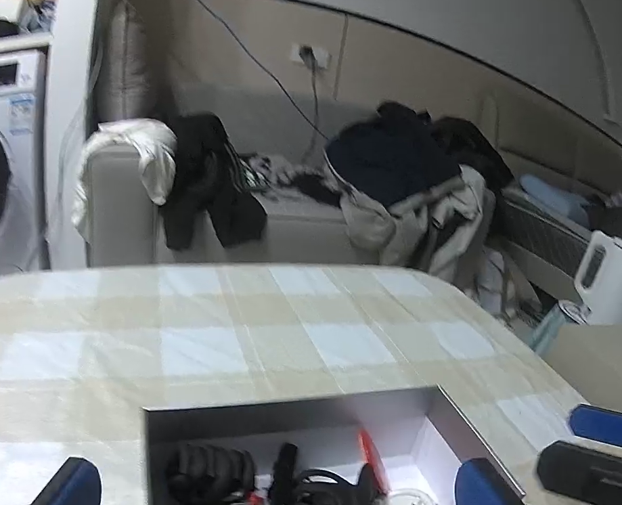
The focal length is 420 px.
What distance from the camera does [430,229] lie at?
1.37 m

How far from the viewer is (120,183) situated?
96.1cm

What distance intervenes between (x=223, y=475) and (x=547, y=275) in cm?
199.2

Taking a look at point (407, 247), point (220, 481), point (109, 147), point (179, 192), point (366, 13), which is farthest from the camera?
point (366, 13)

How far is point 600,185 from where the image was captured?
2.55 meters

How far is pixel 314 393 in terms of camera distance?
1.050 ft

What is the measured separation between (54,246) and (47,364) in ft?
3.47

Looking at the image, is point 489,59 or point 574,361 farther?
point 489,59

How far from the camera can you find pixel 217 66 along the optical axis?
1629 millimetres

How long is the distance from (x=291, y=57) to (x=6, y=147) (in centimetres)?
122.0

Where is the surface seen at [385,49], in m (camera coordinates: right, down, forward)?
(0.369, -1.005, 1.848)

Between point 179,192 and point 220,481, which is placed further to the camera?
point 179,192

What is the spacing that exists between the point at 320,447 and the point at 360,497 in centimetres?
5.2

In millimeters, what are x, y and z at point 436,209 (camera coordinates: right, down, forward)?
(416, -154, 1347)

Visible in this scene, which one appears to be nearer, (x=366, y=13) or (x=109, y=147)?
(x=109, y=147)

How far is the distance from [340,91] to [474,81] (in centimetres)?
80.3

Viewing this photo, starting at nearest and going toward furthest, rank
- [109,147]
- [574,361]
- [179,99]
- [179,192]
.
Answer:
[574,361] < [109,147] < [179,192] < [179,99]

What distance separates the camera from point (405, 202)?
50.45 inches

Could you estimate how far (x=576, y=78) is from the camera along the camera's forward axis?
230.0 centimetres

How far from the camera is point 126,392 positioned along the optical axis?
0.28 m

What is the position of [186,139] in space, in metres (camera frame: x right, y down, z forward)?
(-0.372, -0.363, 1.223)

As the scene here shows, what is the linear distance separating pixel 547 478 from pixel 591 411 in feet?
0.35

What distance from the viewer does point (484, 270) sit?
1601 mm
